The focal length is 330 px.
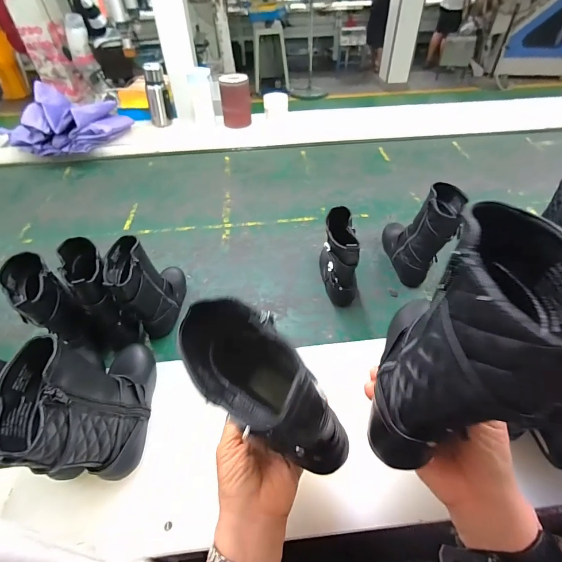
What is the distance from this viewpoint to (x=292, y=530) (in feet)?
1.199

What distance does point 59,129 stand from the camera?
1018mm

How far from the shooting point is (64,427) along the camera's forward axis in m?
0.289

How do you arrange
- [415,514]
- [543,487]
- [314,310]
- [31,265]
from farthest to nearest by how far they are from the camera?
[314,310]
[31,265]
[543,487]
[415,514]

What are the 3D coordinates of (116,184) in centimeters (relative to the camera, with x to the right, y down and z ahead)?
(-50.4, -29.6, 100.3)

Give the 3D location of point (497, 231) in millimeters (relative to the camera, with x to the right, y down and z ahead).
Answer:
(132, -30, 199)

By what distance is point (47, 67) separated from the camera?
3.992ft

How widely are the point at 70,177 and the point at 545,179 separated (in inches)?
56.97

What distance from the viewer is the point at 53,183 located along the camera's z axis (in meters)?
1.034

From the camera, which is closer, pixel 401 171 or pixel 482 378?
pixel 482 378

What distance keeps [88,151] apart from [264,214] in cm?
70.5

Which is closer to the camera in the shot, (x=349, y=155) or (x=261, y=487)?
(x=261, y=487)

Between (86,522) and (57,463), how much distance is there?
0.152m

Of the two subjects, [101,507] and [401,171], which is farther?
[401,171]

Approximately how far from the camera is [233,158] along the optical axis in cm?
113.8

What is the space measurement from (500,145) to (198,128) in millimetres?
1081

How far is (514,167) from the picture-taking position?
1.006m

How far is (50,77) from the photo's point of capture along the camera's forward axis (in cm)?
124.4

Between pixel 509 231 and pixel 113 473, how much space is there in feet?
1.464

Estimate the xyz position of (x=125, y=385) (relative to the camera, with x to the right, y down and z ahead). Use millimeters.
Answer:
(-192, 129, 403)

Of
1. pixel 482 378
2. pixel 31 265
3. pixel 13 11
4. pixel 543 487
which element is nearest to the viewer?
pixel 482 378

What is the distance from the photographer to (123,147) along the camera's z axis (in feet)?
3.916

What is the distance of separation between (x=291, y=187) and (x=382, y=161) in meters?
0.346
